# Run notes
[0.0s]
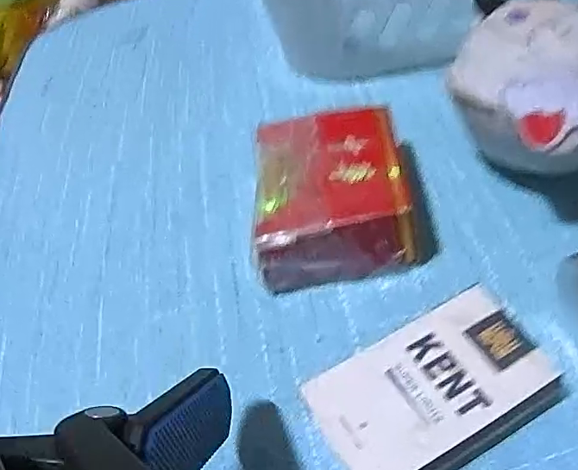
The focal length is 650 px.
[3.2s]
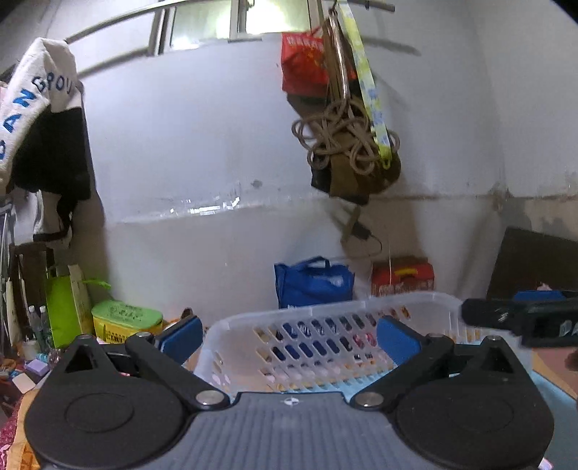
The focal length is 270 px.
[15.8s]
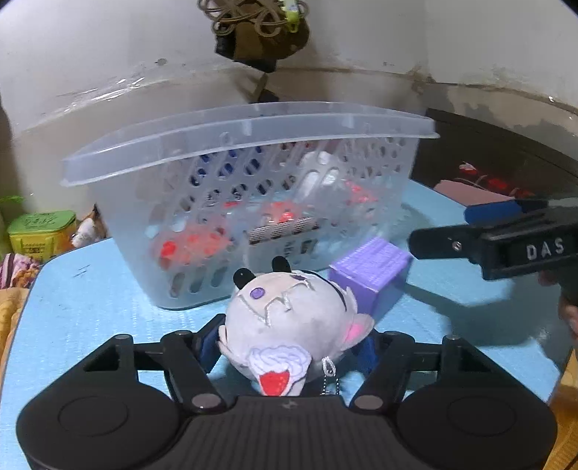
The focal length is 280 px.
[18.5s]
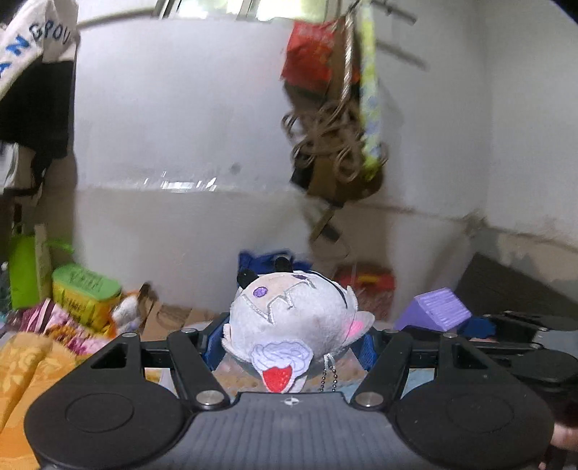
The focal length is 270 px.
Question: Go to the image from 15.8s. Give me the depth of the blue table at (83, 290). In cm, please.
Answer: Approx. 21.3 centimeters

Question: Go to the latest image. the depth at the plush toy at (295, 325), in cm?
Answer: Approx. 11.4 centimeters

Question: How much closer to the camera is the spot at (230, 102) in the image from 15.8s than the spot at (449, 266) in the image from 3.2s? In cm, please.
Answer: 16.6 centimeters

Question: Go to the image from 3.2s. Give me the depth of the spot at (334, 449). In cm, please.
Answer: Approx. 4.3 centimeters

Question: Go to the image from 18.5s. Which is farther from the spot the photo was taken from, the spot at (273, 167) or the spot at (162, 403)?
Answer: The spot at (273, 167)

